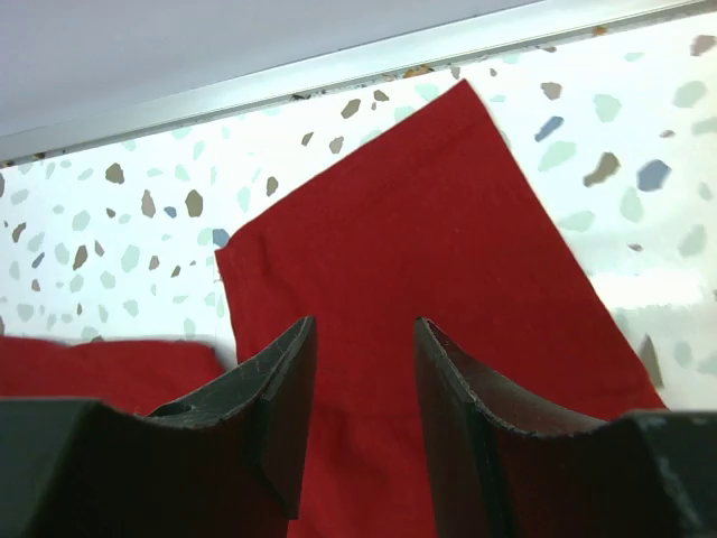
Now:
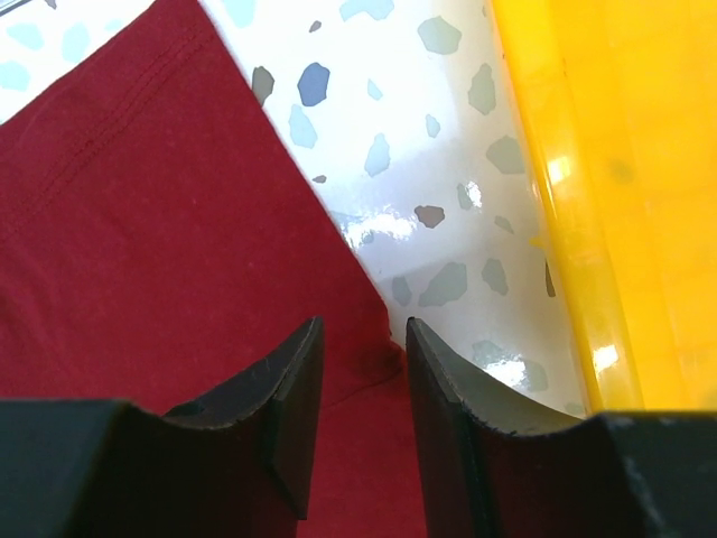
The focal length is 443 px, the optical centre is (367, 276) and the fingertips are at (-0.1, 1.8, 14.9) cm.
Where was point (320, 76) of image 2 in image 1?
[660, 171]
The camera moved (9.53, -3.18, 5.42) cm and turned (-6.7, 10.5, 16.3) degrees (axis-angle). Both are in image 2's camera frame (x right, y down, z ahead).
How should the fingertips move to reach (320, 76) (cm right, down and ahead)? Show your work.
In image 1: (660, 171)
Lens distortion: small
With the camera's turn undone = (660, 171) rotated by (6.7, -10.5, -16.3) degrees = (521, 63)
Shift in x = 521 - 320 = 201 px
Pixels from centre = 521 - 367 = 154 px
Depth = (focal length · move right - pixels from centre · move ahead) / shift = (443 · 9.53 - 154 · 5.42) / 201 = (4221.79 - 834.68) / 201 = 3387.11 / 201 = 16.9 cm
Right of the camera = (x - centre x) · depth / focal length = (320 - 367) · 16.9 / 443 = -1.8 cm
Down from the camera = (y - centre y) · depth / focal length = (76 - 276) · 16.9 / 443 = -7.6 cm
Offset = (right, down, depth) - fingertips = (-1.8, -7.6, 16.9) - (-0.1, 1.8, 14.9) = (-1.7, -9.4, 2.0) cm
If I closed now, would that point be between the fingertips? no
